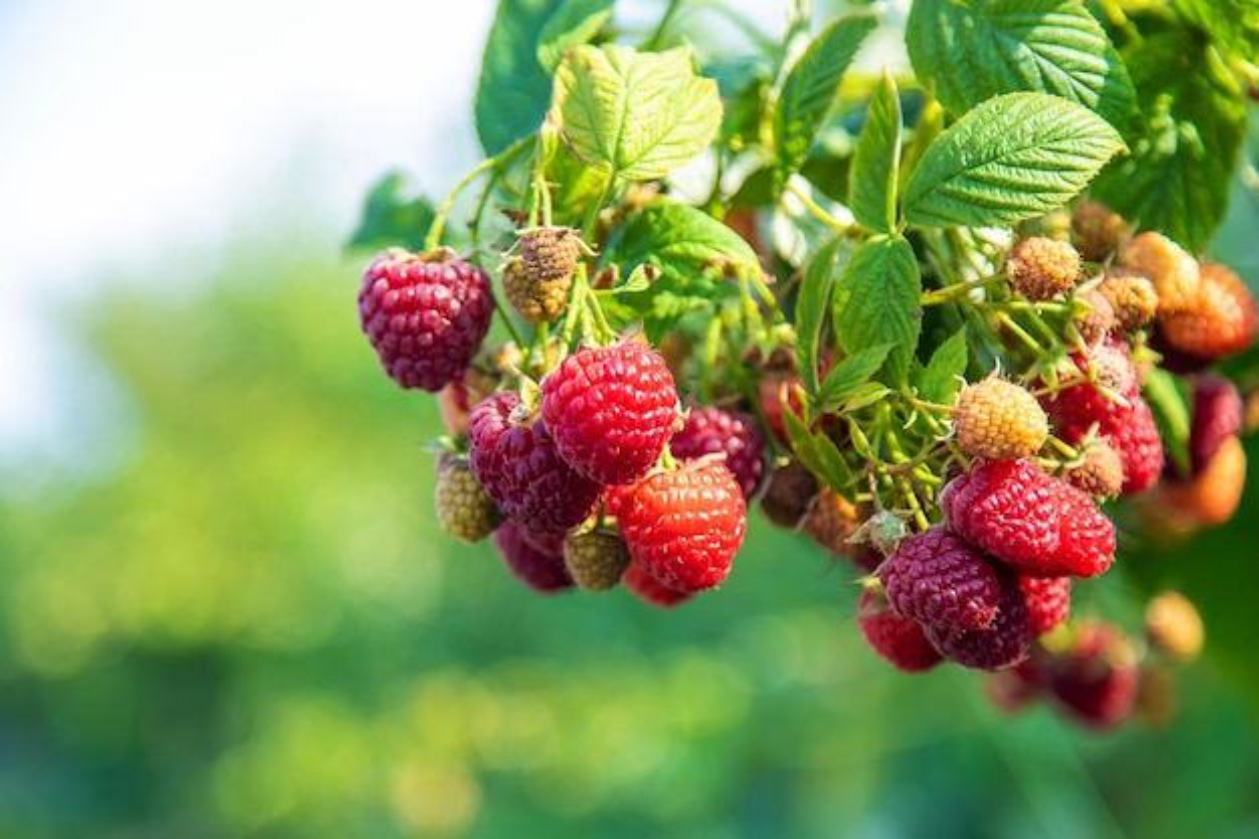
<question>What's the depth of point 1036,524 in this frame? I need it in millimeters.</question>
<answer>Around 319 mm.</answer>
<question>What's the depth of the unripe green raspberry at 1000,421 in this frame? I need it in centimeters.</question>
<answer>Around 31.3 cm.</answer>
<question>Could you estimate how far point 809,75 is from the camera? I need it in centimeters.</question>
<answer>Around 36.0 cm.</answer>
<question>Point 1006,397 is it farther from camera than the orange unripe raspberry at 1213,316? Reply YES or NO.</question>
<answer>NO.</answer>
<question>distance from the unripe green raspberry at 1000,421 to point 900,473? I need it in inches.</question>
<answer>Around 1.1 in.</answer>
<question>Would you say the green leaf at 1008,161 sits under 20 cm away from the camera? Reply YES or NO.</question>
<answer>NO.</answer>
